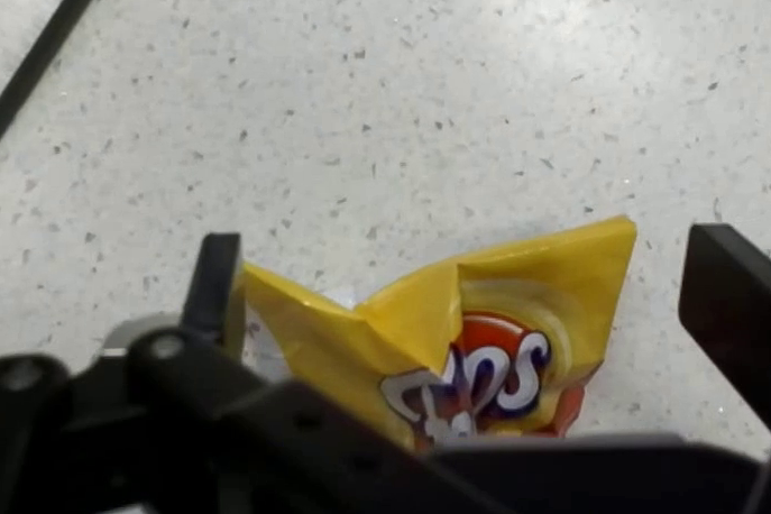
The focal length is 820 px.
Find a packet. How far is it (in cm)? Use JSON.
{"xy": [539, 324], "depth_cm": 20.7}
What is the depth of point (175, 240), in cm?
24.7
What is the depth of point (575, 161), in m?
0.250
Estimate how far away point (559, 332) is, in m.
0.209
